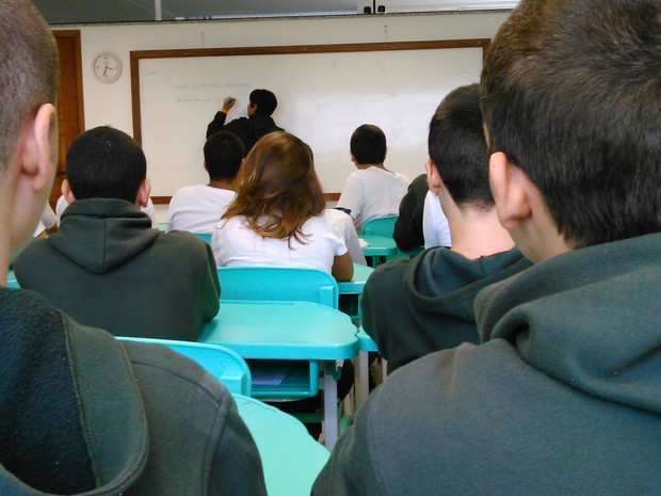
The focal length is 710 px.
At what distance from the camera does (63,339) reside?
556mm

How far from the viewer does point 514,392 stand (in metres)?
0.61

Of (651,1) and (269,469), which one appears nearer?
(651,1)

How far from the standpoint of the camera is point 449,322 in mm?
1419

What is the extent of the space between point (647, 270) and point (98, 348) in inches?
17.9

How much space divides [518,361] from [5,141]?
53 centimetres

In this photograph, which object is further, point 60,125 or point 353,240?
point 60,125

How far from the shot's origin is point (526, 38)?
70 centimetres

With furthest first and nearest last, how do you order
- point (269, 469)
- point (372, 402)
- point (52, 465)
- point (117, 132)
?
point (117, 132), point (269, 469), point (372, 402), point (52, 465)

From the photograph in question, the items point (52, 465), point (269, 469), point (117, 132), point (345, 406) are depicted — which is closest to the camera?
point (52, 465)

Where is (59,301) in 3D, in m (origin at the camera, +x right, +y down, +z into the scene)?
(-0.67, 0.13, 1.75)

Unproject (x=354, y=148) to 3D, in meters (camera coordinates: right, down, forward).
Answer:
(0.16, -0.68, 4.83)

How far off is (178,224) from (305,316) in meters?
1.76

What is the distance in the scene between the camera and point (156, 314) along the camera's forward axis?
1780mm

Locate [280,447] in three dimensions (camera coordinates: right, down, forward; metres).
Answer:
(-0.08, 0.33, 1.17)

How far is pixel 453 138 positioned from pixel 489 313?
94 centimetres

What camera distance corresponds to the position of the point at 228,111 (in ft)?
20.1

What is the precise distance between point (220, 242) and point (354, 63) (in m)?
3.70

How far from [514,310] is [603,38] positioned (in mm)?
267

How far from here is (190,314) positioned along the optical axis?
1.82m

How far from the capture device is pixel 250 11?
8430 mm

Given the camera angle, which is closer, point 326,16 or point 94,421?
point 94,421

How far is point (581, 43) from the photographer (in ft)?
2.16
